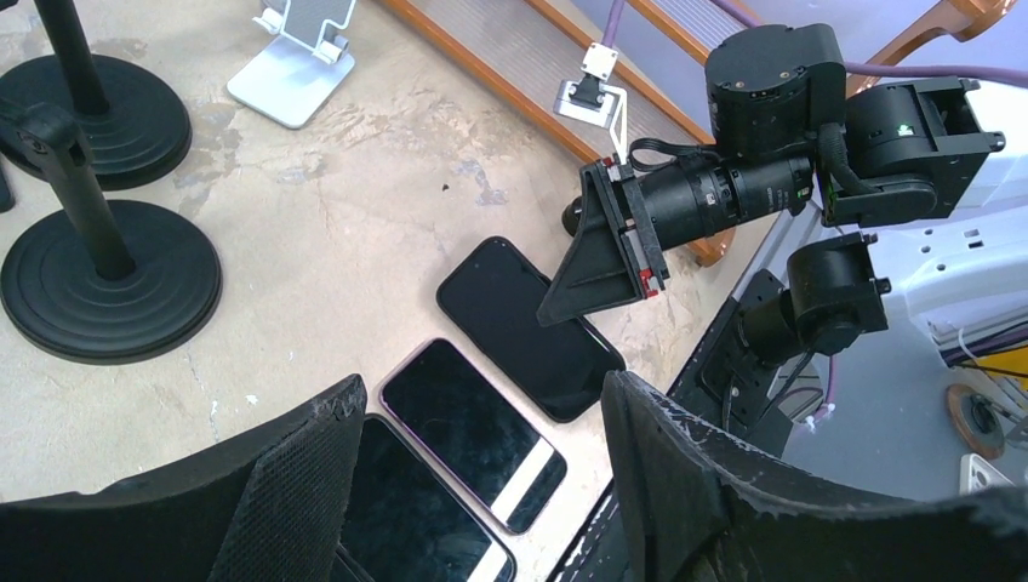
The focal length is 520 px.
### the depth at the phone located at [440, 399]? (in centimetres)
38

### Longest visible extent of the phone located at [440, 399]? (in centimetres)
15

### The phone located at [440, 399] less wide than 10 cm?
yep

